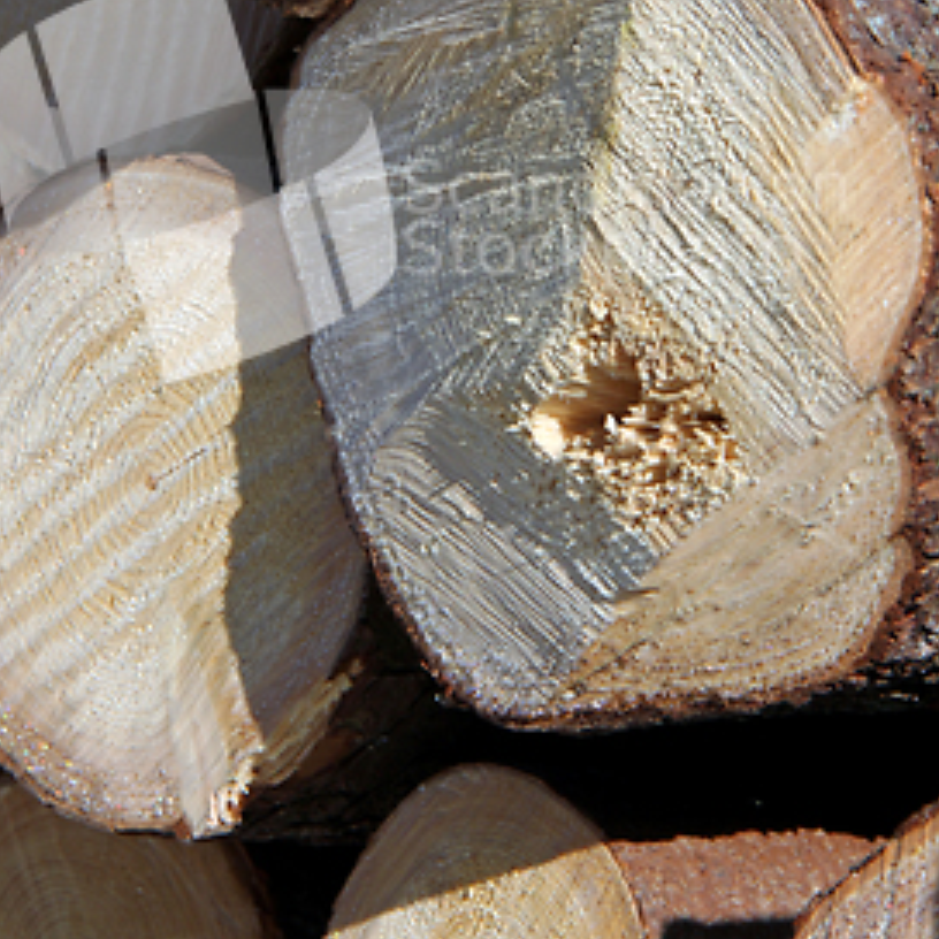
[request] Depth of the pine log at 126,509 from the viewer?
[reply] 934 mm
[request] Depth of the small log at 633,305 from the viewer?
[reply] 797 mm
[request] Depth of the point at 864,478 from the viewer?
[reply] 816 mm
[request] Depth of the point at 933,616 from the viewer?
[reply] 859 mm
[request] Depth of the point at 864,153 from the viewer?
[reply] 791 mm
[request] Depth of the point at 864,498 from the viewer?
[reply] 820 mm
